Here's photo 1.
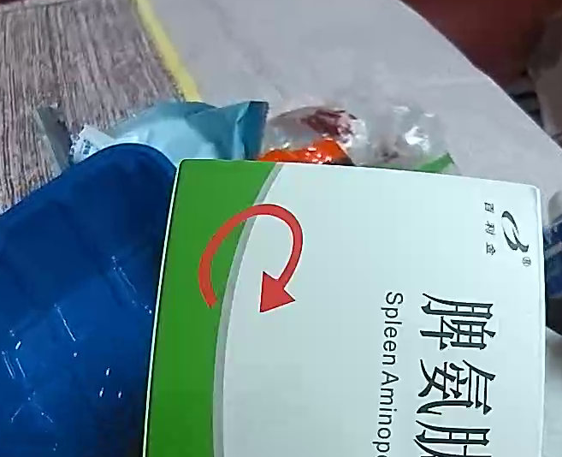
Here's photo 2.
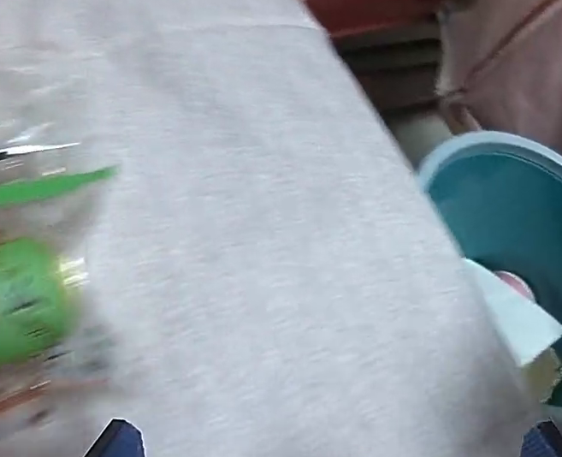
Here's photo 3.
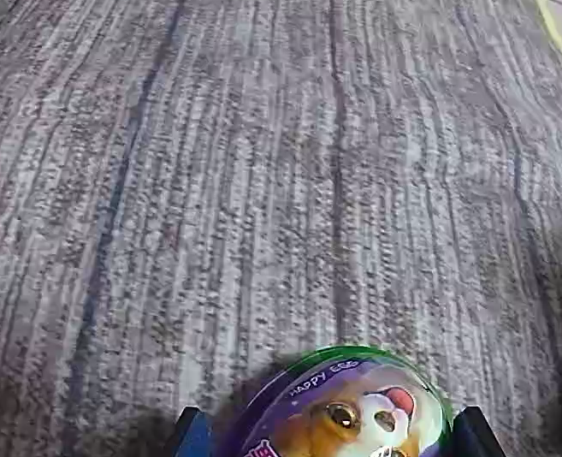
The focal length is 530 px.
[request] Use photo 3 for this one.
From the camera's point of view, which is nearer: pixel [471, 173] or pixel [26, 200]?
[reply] Looks like pixel [26, 200].
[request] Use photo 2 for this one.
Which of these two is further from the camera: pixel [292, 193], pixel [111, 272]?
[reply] Pixel [292, 193] is more distant.
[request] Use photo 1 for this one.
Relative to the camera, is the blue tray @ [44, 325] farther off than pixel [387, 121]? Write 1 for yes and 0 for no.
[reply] 0
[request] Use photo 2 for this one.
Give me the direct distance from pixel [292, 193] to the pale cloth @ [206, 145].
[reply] Roughly 46 millimetres.
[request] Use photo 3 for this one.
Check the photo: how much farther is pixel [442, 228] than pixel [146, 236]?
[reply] Something like 30 millimetres.
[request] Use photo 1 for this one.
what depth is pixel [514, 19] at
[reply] 703 millimetres.
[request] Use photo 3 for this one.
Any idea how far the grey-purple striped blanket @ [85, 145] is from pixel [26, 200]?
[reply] Estimated: 31 millimetres.
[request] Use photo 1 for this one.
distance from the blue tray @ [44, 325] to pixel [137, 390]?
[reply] About 57 millimetres apart.
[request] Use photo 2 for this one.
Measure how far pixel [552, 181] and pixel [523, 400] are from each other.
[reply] Close to 261 millimetres.
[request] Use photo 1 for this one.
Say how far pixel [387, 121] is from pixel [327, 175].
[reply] I'd say 208 millimetres.
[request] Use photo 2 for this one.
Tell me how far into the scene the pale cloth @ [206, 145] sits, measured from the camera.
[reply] Depth: 239 millimetres.
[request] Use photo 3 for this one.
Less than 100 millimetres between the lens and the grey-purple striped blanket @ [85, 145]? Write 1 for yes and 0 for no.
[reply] 0
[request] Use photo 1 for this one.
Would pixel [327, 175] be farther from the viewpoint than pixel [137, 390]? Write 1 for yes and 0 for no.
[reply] 0
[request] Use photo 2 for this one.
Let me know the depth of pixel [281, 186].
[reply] 236 millimetres from the camera.
